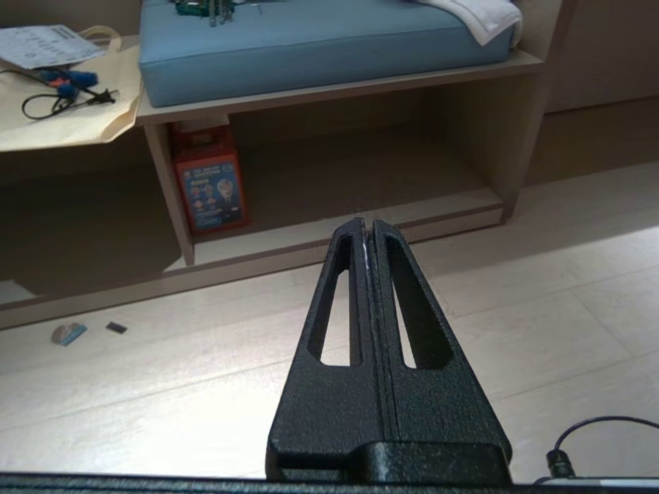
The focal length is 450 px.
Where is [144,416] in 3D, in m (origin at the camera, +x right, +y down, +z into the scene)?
(-0.331, 0.304, 0.793)

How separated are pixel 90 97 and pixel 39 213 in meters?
0.493

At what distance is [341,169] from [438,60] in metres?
0.455

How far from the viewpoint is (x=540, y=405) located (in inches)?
31.57

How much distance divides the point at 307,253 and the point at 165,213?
14.84 inches

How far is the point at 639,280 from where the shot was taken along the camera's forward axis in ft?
3.396

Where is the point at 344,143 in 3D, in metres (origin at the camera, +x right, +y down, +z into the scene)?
(0.048, -0.319, 1.368)

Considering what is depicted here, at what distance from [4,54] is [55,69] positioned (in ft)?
0.279

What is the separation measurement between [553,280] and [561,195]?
1.213 feet

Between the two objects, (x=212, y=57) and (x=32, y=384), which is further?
(x=32, y=384)

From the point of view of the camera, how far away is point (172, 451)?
74.6cm

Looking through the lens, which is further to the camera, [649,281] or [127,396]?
[649,281]

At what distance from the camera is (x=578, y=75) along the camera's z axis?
1.595m

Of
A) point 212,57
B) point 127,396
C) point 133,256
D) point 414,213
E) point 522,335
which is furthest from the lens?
point 414,213

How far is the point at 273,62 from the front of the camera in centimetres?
78.3

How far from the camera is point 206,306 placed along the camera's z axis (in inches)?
38.89

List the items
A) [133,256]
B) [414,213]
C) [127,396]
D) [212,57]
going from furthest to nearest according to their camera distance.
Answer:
1. [414,213]
2. [133,256]
3. [127,396]
4. [212,57]

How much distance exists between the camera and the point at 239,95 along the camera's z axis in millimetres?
799

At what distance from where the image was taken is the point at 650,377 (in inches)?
33.21

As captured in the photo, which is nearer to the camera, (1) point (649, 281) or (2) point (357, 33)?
(2) point (357, 33)

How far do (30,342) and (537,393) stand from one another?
1.009m

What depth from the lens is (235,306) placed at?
3.241 feet

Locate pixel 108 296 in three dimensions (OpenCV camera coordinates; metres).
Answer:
(-0.478, 0.105, 0.962)
